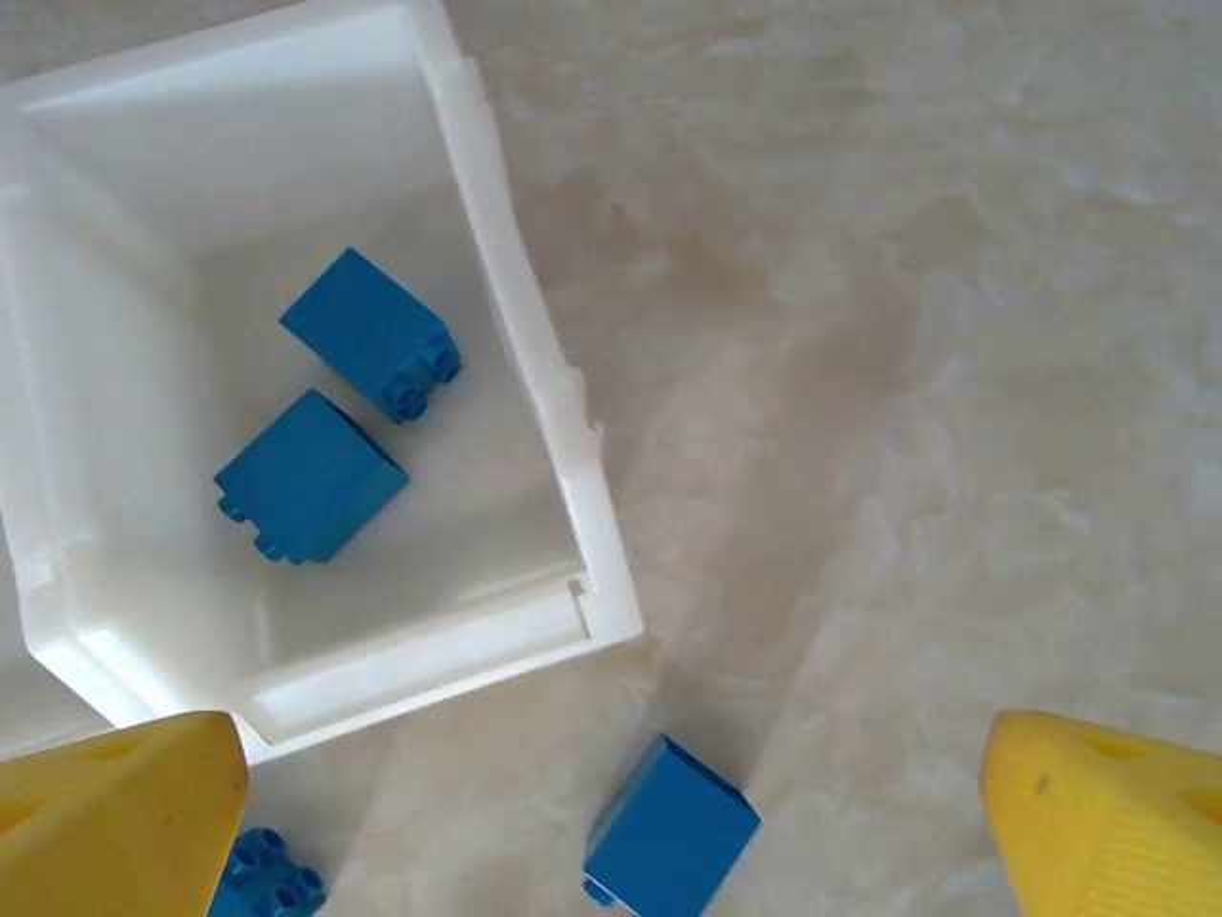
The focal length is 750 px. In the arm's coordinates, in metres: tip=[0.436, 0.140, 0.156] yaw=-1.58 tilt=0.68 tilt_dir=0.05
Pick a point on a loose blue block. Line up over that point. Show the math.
Loose blue block: pixel (669, 831)
Spot straight below the gripper: (631, 684)
Error right in the picture: about 0.010 m
Error up in the picture: about -0.036 m
Picture right, in the arm's axes = (cos(yaw), sin(yaw)) = (cos(-1.58), sin(-1.58)) = (-0.009, -1.000)
Picture up, in the arm's axes = (-sin(yaw), cos(yaw)) = (1.000, -0.009)
Move = error right * picture right + error up * picture up = 0.010 * (-0.009, -1.000) + (-0.036) * (1.000, -0.009) = (-0.036, -0.010) m
Goal = tip + move = (0.436, 0.140) + (-0.036, -0.010) = (0.400, 0.130) m
Distance to move = sqrt((-0.036)^2 + (-0.010)^2) = 0.037 m
Lined up to begin with (within 0.02 m)? 0.037 >= 0.02, so no
